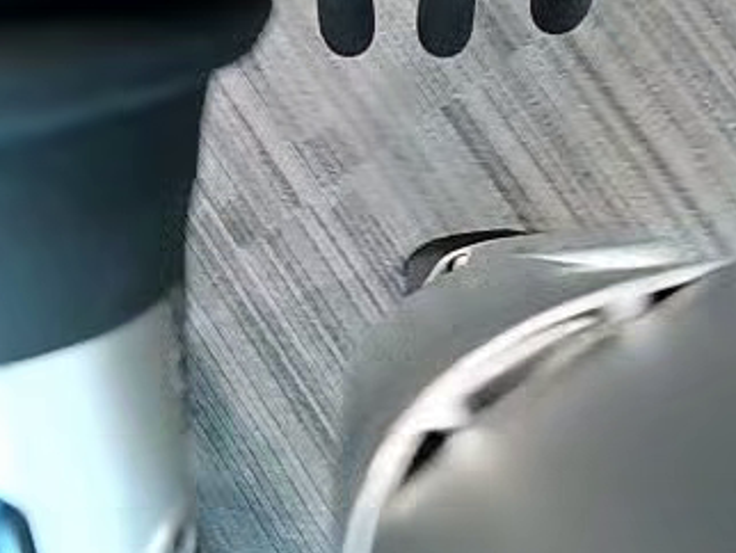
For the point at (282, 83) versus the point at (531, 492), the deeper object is the point at (282, 83).
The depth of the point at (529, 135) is 54.4 cm.
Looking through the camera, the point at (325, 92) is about 55.4 cm away.
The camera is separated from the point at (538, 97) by 54.2 cm.
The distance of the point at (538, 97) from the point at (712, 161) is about 14.6 cm.
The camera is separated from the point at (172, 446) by 7.9 cm.
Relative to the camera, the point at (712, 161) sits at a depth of 53.1 cm.
